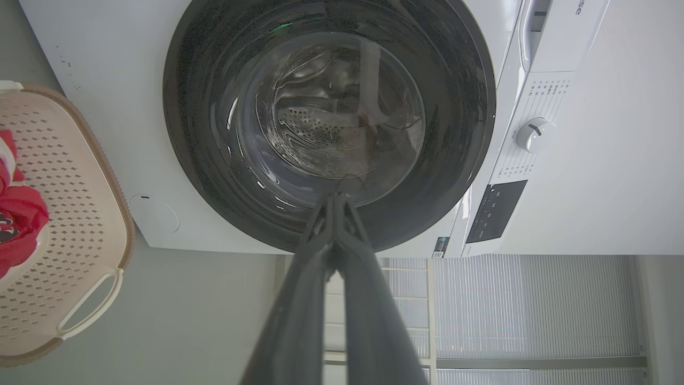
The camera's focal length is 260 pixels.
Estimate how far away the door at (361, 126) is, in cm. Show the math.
True span ≈ 50.6 cm
Opposite edges: (166, 126), (492, 126)
Span in the image = 492 − 166 = 326 px
Distance = focal length × true span ÷ span in the image = 260 × 50.6 ÷ 326 = 40.4 cm
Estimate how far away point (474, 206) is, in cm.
52.4
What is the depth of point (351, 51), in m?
0.40
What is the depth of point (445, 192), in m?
0.45
